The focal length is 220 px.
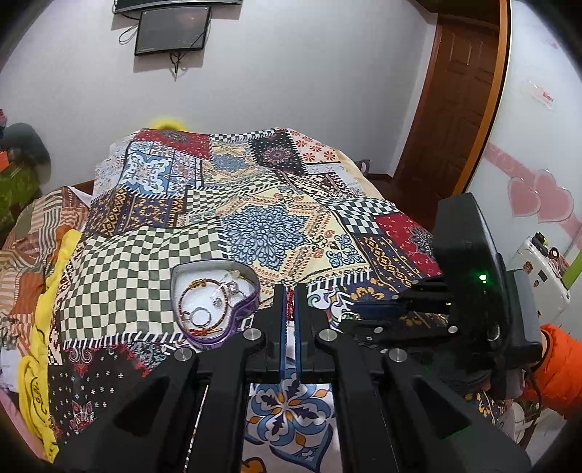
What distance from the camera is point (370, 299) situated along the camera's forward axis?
230mm

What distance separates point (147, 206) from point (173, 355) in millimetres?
404

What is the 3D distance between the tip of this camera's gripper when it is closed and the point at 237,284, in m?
0.116

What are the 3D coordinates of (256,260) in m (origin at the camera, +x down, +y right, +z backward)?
(0.033, -0.045, -0.285)

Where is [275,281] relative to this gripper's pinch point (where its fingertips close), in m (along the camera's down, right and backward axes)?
(0.021, -0.020, -0.133)

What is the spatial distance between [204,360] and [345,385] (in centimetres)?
4.8

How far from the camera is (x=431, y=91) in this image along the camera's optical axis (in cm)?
143.7

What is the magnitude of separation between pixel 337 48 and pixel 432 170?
131.0 cm

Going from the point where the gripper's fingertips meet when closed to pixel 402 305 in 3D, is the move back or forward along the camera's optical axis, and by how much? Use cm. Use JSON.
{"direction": "forward", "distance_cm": 4.7}

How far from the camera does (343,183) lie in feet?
2.072

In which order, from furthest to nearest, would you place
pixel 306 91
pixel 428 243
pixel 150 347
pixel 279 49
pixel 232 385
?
pixel 306 91
pixel 279 49
pixel 428 243
pixel 150 347
pixel 232 385

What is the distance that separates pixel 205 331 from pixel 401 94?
223.5 cm

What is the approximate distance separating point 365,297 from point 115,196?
456 millimetres

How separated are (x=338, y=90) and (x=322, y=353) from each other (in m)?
1.734

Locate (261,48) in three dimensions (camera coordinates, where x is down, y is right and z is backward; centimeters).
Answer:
(-111.1, -18.2, -98.6)

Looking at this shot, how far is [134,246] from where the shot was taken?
0.840ft

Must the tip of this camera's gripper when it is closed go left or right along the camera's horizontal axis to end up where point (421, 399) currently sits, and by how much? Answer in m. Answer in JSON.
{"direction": "right", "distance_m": 0.040}

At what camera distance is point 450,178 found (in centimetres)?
152.5

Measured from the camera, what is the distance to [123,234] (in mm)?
286

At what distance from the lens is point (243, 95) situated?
116.2 cm

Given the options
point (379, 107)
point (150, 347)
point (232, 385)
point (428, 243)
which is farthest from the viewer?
point (379, 107)

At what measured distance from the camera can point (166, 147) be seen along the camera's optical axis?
19.51 inches

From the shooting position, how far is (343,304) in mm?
221

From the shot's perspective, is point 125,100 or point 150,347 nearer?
point 150,347

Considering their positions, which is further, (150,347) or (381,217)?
(381,217)

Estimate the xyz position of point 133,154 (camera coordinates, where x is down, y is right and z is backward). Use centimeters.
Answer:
(-19.1, -37.7, -40.9)

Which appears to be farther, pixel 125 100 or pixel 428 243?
pixel 125 100
